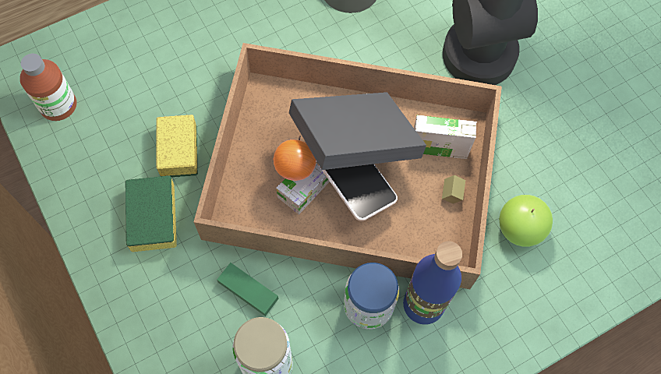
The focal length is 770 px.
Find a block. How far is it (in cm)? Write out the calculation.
Location: (248, 289)
Edge pixels: (223, 271), (272, 306)
Span in the image = sqrt((272 - 223)^2 + (306 - 271)^2) = 60 px
Real span: about 8.7 cm
Depth = focal length * real span / span in the image = 770 * 8.7 / 60 = 111.6 cm
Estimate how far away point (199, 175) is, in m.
1.18
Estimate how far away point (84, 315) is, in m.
1.82
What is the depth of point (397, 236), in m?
1.14
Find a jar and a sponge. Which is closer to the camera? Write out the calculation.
Jar: at (370, 295), depth: about 100.3 cm
Sponge: at (150, 213), depth: about 111.6 cm
Compare the depths: 100.3 < 111.6
Closer to the camera: jar
